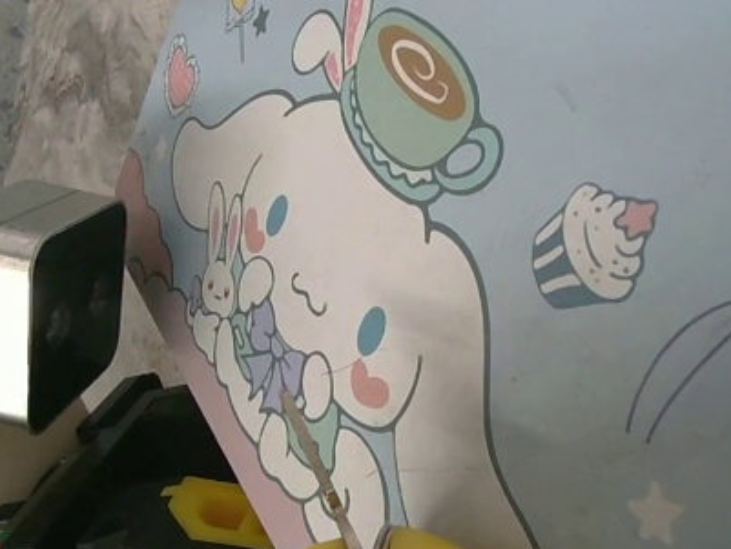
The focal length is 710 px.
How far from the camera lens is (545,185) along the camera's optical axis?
100 mm

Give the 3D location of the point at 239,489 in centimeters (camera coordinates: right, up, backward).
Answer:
(-2.8, -4.7, -15.4)

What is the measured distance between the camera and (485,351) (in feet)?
0.329

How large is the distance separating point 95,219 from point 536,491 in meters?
0.110

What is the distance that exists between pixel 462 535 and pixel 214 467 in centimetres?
9.6

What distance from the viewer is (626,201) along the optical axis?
0.300 ft

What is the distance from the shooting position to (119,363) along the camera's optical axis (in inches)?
14.43

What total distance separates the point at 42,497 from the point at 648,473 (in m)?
0.126

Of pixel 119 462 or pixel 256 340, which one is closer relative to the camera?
pixel 256 340

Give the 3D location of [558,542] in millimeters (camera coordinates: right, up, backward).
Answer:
(24, -33, -86)

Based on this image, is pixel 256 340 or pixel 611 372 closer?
pixel 611 372

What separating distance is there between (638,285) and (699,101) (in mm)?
23

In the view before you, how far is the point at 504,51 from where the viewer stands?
110 millimetres

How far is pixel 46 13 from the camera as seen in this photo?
523 mm

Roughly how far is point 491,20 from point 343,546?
81 millimetres

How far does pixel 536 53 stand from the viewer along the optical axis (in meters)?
0.106

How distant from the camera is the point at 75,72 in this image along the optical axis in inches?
18.08

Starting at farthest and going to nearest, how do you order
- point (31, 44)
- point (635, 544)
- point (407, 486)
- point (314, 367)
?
point (31, 44), point (314, 367), point (407, 486), point (635, 544)

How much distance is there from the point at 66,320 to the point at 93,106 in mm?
320

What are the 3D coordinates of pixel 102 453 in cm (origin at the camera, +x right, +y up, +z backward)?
(-6.1, -4.2, -16.3)

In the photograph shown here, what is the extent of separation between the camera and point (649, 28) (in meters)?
0.094

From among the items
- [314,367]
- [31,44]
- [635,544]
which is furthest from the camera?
[31,44]

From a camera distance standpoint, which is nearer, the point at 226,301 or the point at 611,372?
the point at 611,372
